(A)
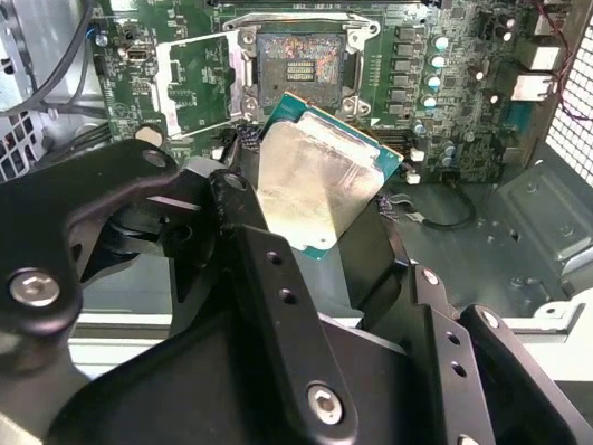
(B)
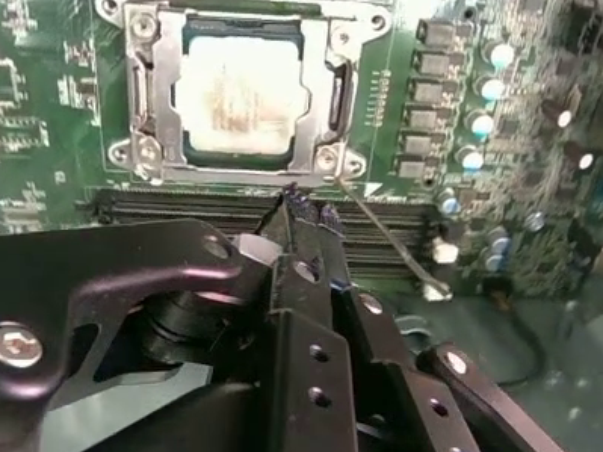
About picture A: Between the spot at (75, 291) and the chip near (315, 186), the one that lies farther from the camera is the chip near (315, 186).
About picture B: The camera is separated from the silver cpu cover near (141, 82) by 0.216 m.
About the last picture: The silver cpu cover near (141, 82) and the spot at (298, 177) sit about 0.071 m from each other.
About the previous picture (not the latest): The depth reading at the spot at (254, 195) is 0.112 m.
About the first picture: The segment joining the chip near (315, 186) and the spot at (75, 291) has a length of 0.091 m.
